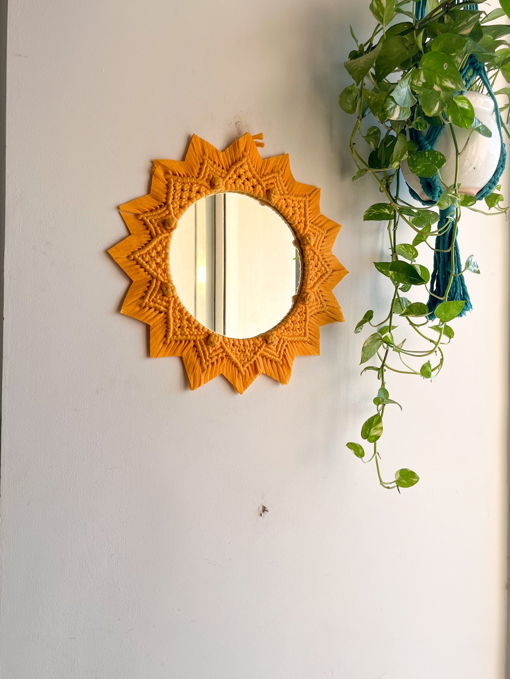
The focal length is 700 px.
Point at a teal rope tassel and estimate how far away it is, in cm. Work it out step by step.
Position in the image: (446, 267)
Edge pixels: (446, 208), (461, 314)
Size in pixels = √((461 - 446)² + (314 - 208)²) = 107 px
Real size ≈ 18.4 cm
Distance from the camera = focal length · real size / size in pixels = 700 · 18.4 / 107 = 120.4 cm
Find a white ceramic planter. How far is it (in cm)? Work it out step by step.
Position in the image: (471, 157)
Edge pixels: (429, 199), (493, 104)
Size in pixels = √((493 - 429)² + (199 - 104)²) = 115 px
Real size ≈ 18.0 cm
Distance from the camera = focal length · real size / size in pixels = 700 · 18.0 / 115 = 109.6 cm
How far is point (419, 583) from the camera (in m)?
1.294
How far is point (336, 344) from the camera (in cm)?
119.9
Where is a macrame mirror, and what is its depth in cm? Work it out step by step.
Position in the image: (229, 263)
Edge pixels: (194, 136), (259, 372)
Size in pixels = √((259 - 194)² + (372 - 136)²) = 245 px
Real size ≈ 38.1 cm
Distance from the camera = focal length · real size / size in pixels = 700 · 38.1 / 245 = 108.9 cm
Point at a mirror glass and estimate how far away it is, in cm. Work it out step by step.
Position in the image: (234, 265)
Edge pixels: (209, 195), (258, 334)
Size in pixels = √((258 - 209)² + (334 - 195)²) = 147 px
Real size ≈ 22.9 cm
Distance from the camera = focal length · real size / size in pixels = 700 · 22.9 / 147 = 109.0 cm
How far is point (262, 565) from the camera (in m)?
1.122
